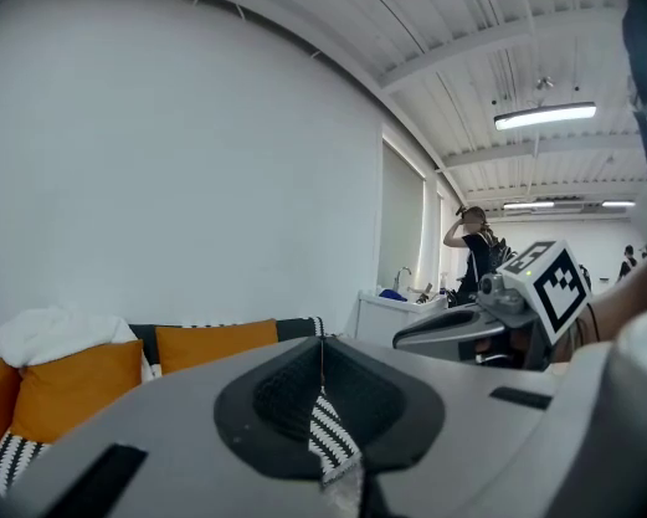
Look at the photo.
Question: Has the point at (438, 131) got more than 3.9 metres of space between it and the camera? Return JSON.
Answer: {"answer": false}

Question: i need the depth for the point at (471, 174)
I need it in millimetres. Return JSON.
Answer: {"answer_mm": 3011}

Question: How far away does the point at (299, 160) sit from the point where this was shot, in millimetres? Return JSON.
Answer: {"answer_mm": 1090}

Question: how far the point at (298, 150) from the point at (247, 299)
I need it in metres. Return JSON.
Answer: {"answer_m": 0.952}

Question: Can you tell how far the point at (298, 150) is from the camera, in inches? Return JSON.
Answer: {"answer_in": 42.5}

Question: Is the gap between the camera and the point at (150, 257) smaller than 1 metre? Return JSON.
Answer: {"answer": true}

